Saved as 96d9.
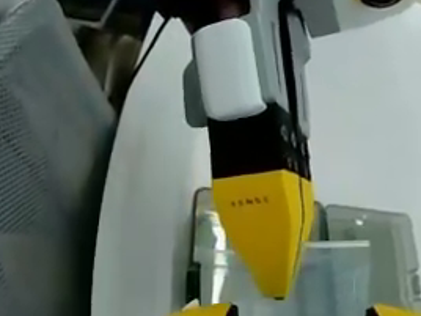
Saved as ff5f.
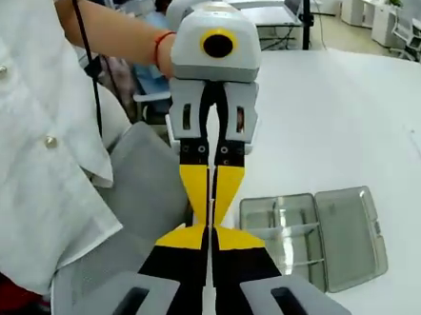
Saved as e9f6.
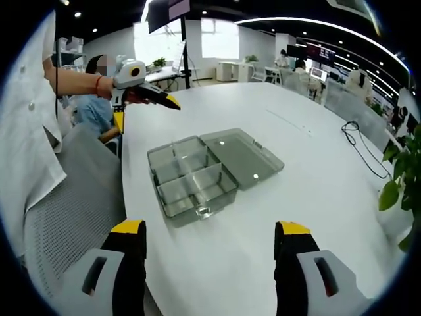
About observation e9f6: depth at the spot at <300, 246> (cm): 8
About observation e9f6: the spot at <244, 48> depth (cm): 405
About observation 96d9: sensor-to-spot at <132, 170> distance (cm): 32
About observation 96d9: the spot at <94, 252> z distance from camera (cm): 30
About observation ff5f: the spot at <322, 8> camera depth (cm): 314
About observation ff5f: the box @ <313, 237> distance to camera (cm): 26
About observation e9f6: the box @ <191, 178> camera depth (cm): 22
